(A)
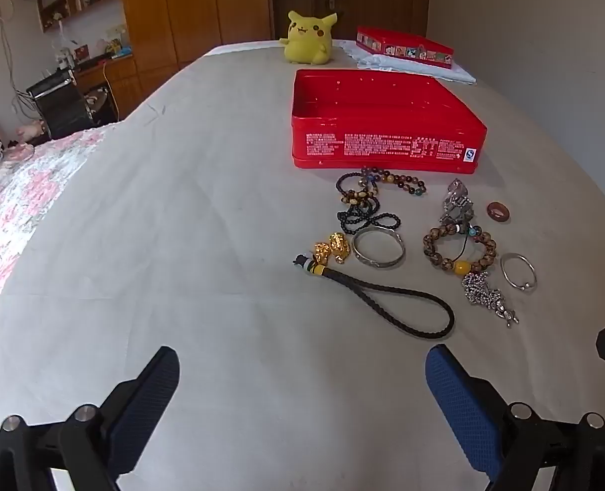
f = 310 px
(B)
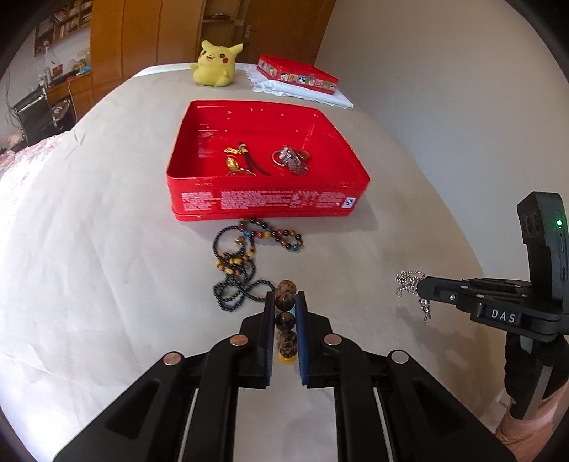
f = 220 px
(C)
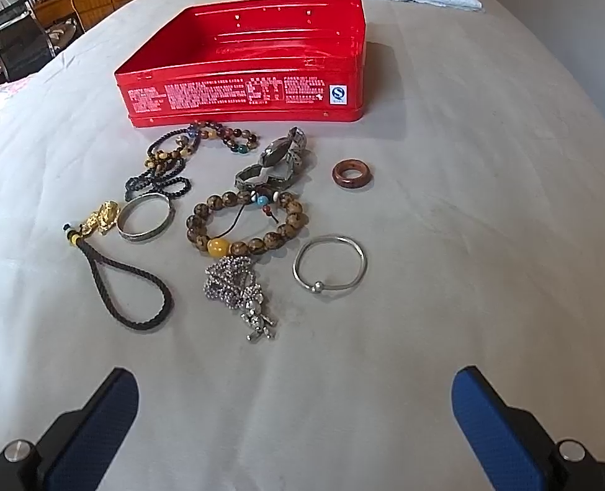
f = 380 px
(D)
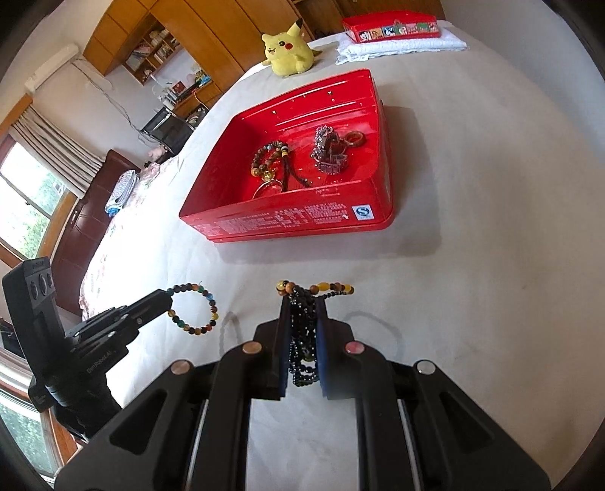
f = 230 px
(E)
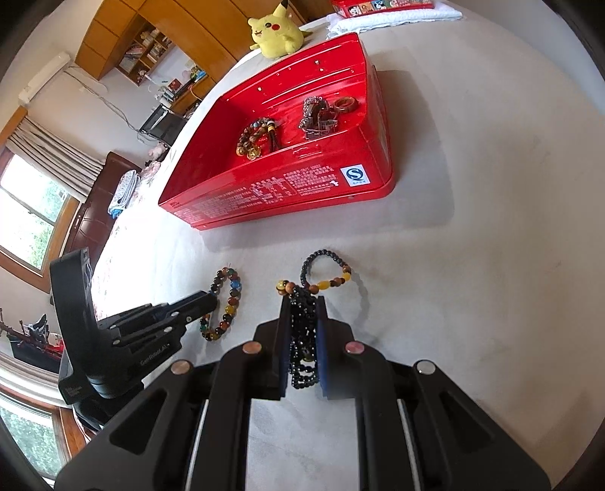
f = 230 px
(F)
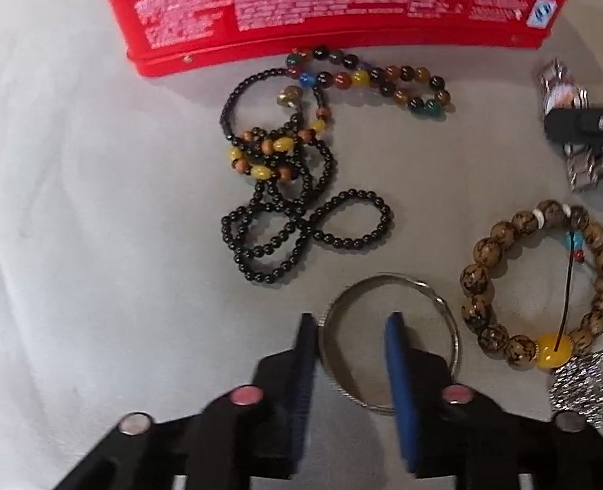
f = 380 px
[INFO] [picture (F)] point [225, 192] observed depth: 14 cm
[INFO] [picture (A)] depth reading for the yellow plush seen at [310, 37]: 66 cm
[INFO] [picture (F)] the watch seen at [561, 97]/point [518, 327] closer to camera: Point [518, 327]
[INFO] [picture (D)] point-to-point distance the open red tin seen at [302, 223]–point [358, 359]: 16 cm
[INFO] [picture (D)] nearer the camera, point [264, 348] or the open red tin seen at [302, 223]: Point [264, 348]
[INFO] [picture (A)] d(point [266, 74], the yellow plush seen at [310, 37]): 15 cm
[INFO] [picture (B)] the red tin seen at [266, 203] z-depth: 25 cm
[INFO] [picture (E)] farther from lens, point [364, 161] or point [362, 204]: Point [362, 204]
